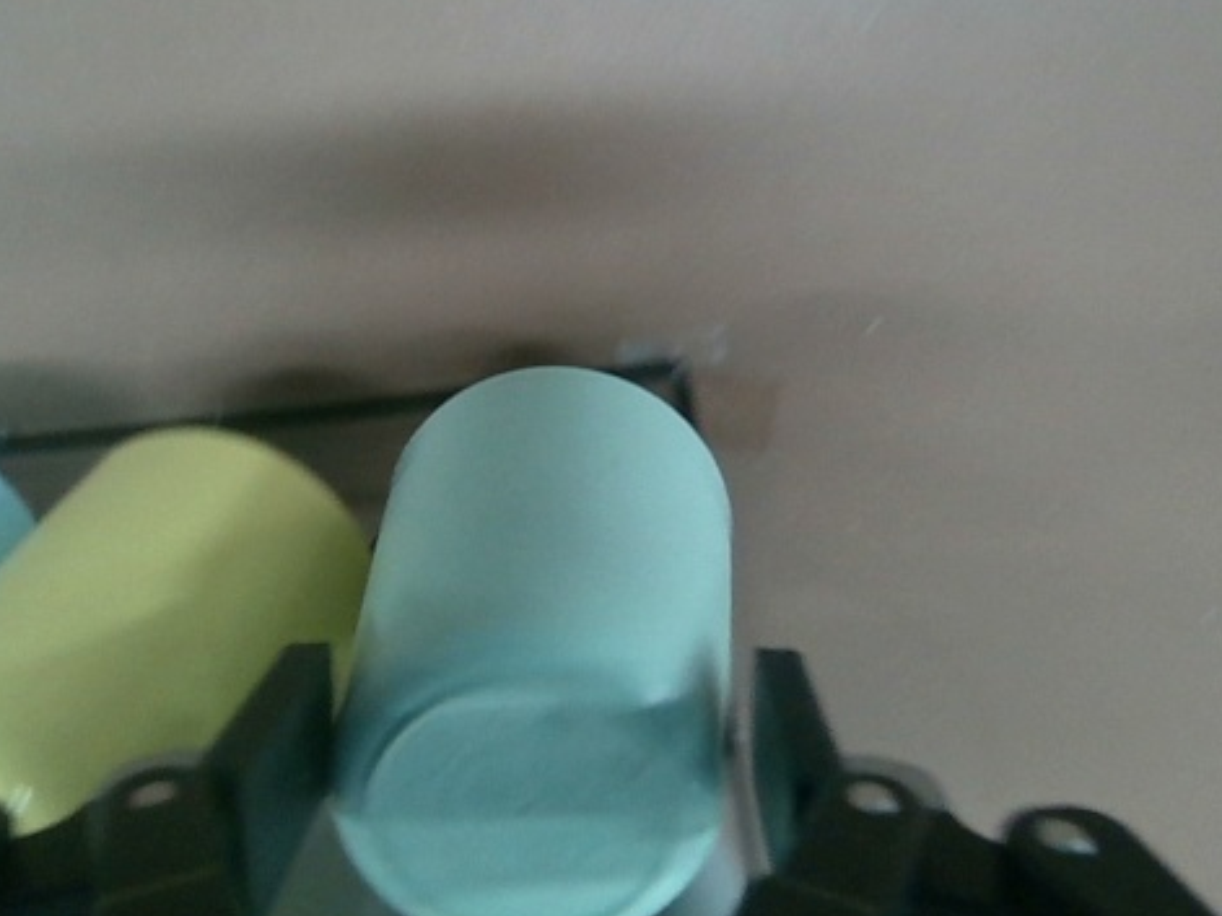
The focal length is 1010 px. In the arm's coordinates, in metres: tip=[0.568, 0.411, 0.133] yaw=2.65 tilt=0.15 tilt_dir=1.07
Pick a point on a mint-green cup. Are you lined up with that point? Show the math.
Mint-green cup: at (533, 746)
Going straight down, the gripper lands at: (550, 693)
Offset right in the picture ≈ -0.001 m
Offset up in the picture ≈ 0.010 m (measured parallel to the ground, though from here the point appears below the landing spot)
Picture right, in the arm's axes = (cos(yaw), sin(yaw)) = (cos(2.65), sin(2.65)) = (-0.882, 0.472)
Picture up, in the arm's axes = (-sin(yaw), cos(yaw)) = (-0.472, -0.882)
Move = offset right * picture right + offset up * picture up = -0.001 * (-0.882, 0.472) + 0.010 * (-0.472, -0.882) = (-0.004, -0.009) m
Goal = tip + move = (0.568, 0.411) + (-0.004, -0.009) = (0.564, 0.402) m
Length of the move = sqrt((-0.004)^2 + (-0.009)^2) = 0.010 m
Lined up (within 0.02 m)? 0.010 < 0.02, so yes
